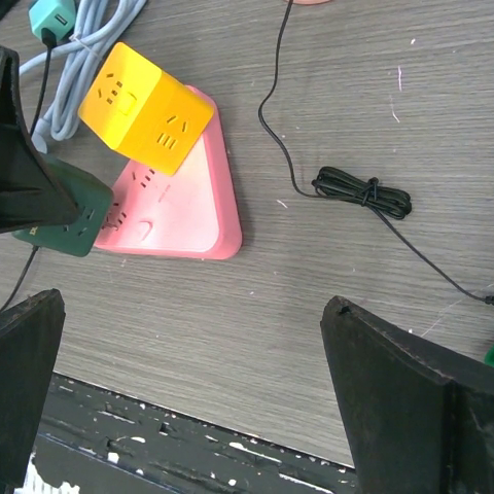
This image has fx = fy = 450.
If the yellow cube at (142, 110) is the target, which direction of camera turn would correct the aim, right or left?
Left.
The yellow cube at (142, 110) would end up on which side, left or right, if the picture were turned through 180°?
Right.
